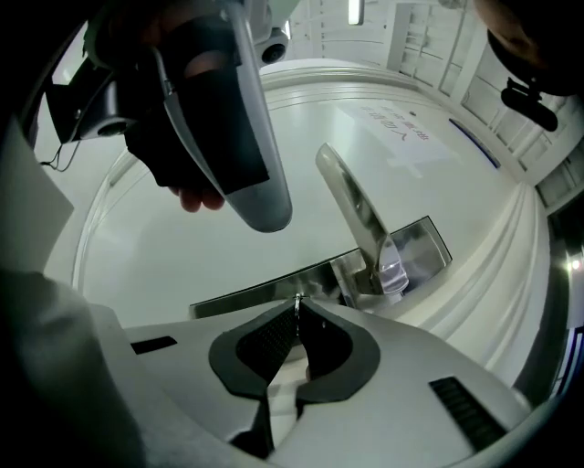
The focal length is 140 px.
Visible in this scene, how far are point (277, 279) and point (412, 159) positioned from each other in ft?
1.00

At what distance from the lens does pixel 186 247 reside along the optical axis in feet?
0.56

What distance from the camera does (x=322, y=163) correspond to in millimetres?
115

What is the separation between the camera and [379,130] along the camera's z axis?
23.2 centimetres

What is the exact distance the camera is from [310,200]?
6.94 inches

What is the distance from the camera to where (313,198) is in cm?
17.7

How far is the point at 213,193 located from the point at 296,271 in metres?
0.10

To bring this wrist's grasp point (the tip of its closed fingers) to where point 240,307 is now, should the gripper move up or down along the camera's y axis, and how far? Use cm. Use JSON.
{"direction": "down", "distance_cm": 2.6}

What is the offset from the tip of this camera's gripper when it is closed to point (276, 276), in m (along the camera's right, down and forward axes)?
(-0.013, -0.007, 0.036)

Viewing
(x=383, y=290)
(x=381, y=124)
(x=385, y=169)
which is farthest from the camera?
(x=381, y=124)

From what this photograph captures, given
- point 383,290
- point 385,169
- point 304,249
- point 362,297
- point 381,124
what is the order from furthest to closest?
point 381,124 → point 385,169 → point 304,249 → point 362,297 → point 383,290

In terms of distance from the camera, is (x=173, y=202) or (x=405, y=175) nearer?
(x=405, y=175)

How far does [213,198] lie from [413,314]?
0.20 m

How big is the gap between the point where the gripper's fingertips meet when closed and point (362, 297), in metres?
0.07

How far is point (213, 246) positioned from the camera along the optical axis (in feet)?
0.55

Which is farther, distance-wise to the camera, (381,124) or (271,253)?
(381,124)

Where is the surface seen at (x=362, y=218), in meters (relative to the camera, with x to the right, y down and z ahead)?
(0.046, -0.009, 0.088)

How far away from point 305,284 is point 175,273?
0.18m

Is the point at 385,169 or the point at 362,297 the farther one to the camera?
the point at 385,169

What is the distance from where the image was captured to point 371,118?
25.5 centimetres

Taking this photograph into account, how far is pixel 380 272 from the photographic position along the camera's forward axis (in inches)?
2.94

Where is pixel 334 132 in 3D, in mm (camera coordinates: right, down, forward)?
(80, -204, 237)

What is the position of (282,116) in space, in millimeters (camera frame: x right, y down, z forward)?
(-32, -295, 288)

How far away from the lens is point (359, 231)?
90 mm

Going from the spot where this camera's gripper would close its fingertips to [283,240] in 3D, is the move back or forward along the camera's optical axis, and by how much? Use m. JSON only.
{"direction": "forward", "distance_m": 0.052}
